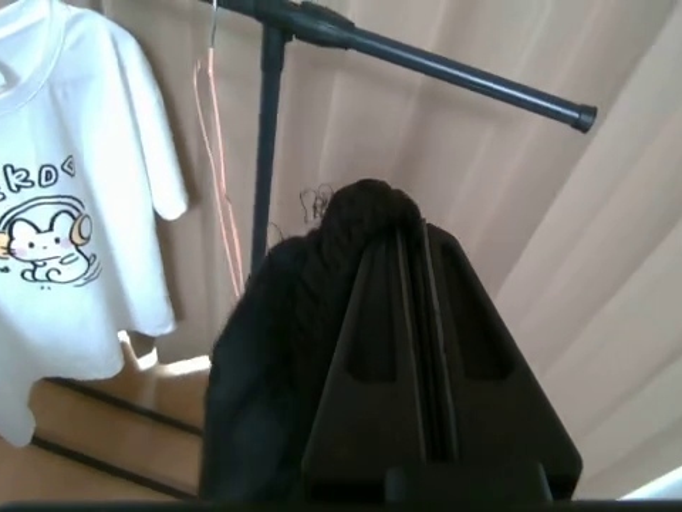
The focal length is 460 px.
Depth check: which is nearer the camera, pixel 20,333 or pixel 108,489? Answer in a sentence.
=> Between pixel 108,489 and pixel 20,333, the nearer to the camera turns out to be pixel 20,333.
Pixel 634,107 is how far from the camera? [millimeters] Answer in a sentence.
=> In this image, the depth of pixel 634,107 is roughly 611 mm.
How much further away from here is pixel 607,408 than pixel 31,148? [millimeters] Answer in a sentence.
=> Pixel 607,408 is more remote from the camera than pixel 31,148 by 349 mm.
